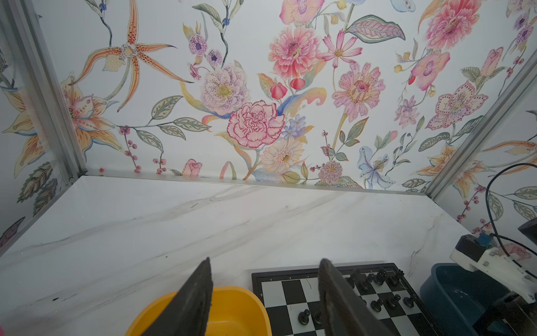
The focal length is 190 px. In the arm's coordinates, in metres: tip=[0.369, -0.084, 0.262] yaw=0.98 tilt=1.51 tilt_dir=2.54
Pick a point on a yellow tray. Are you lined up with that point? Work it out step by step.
Yellow tray: pixel (237, 314)
Where the gripper would land if it went straight down: below the image
Offset right in the image ≈ 0.009 m
Offset up in the image ≈ 0.080 m
Image right, in the arm's axes = (cos(yaw), sin(yaw)) = (cos(0.98), sin(0.98)) = (0.557, 0.830)
Image up, in the arm's axes = (-sin(yaw), cos(yaw)) = (-0.830, 0.557)
Move = offset right * image right + offset up * image up = 0.009 * (0.557, 0.830) + 0.080 * (-0.830, 0.557) = (-0.061, 0.052) m
Goal = tip + move = (0.369, -0.084) + (-0.061, 0.052) = (0.308, -0.032) m
Length of the move = sqrt((-0.061)^2 + 0.052^2) = 0.080 m
Lined up (within 0.02 m)? 0.080 >= 0.02, so no
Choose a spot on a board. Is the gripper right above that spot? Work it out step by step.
Board: pixel (286, 291)
Where the gripper would land if it went straight down: below the image
Offset right in the image ≈ 0.086 m
Offset up in the image ≈ 0.117 m
Image right, in the arm's axes = (cos(yaw), sin(yaw)) = (cos(0.98), sin(0.98)) = (0.557, 0.830)
Image up, in the arm's axes = (-sin(yaw), cos(yaw)) = (-0.830, 0.557)
Move = offset right * image right + offset up * image up = 0.086 * (0.557, 0.830) + 0.117 * (-0.830, 0.557) = (-0.049, 0.137) m
Goal = tip + move = (0.369, -0.084) + (-0.049, 0.137) = (0.320, 0.053) m
Length of the move = sqrt((-0.049)^2 + 0.137^2) = 0.145 m
Lined up (within 0.02 m)? 0.145 >= 0.02, so no
